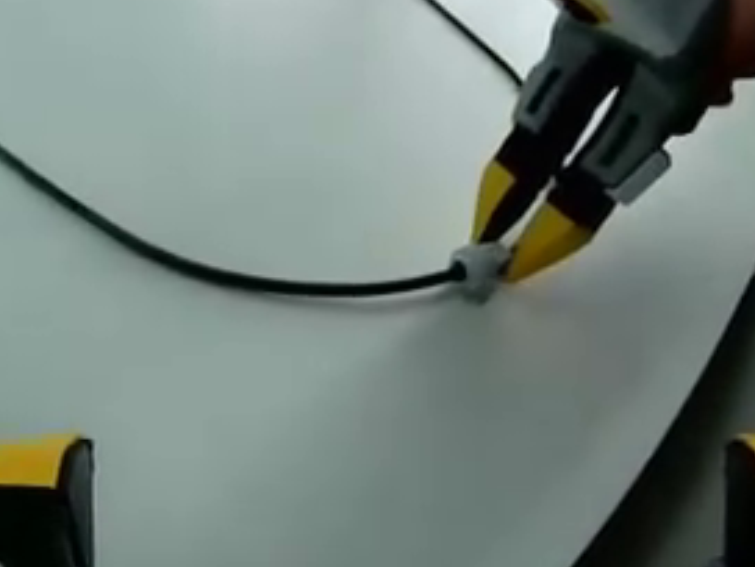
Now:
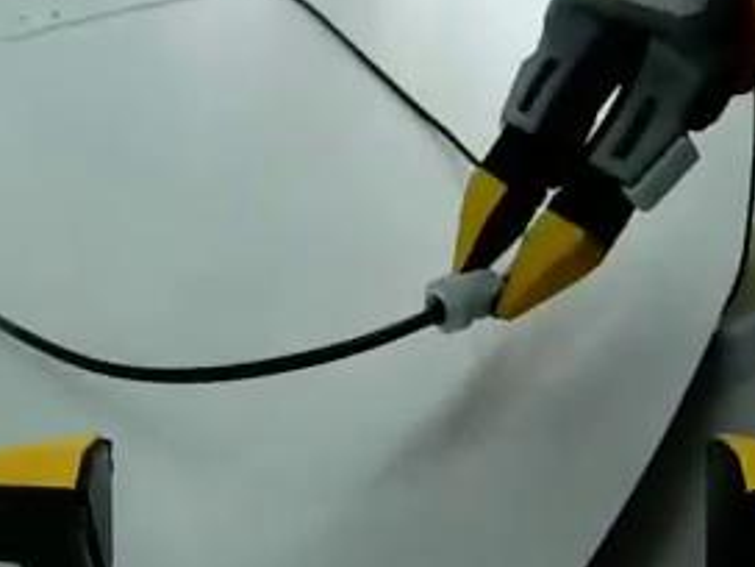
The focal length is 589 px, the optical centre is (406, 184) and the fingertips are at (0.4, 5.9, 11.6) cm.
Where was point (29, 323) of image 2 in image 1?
[105, 214]
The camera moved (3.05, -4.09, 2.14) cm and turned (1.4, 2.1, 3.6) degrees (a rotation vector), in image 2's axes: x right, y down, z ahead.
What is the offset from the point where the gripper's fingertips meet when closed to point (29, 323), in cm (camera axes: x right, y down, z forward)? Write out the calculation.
Match in image 1: (105, 214)
Lens distortion: too large to triangulate
Depth by eye ≈ 24.3 cm
Right of the camera ≈ -18.8 cm
Down from the camera ≈ 6.9 cm
From the fingertips = (right, down, depth) - fingertips = (-18.8, 6.9, 24.3) - (0.4, 5.9, 11.6) = (-19.2, 1.0, 12.7) cm
If I closed now, would that point be between the fingertips? no
